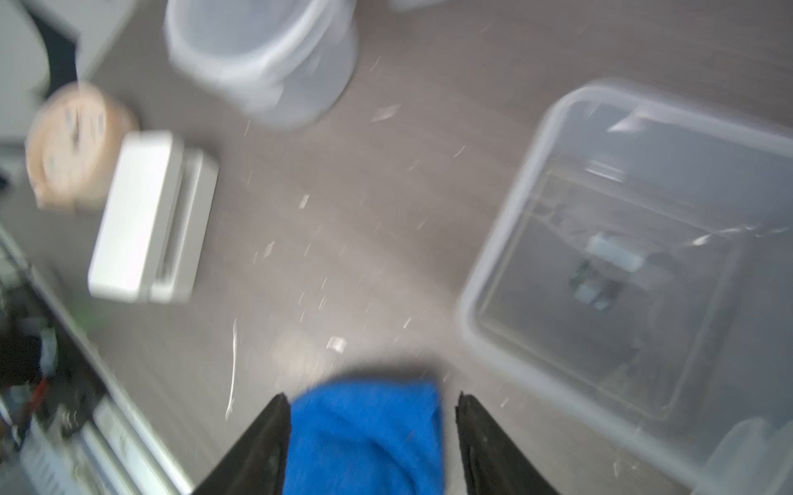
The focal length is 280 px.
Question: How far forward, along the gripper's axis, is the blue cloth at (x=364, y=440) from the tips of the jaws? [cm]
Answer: 5.9

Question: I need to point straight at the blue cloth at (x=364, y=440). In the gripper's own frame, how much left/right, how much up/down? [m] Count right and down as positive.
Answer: [-0.015, 0.116]

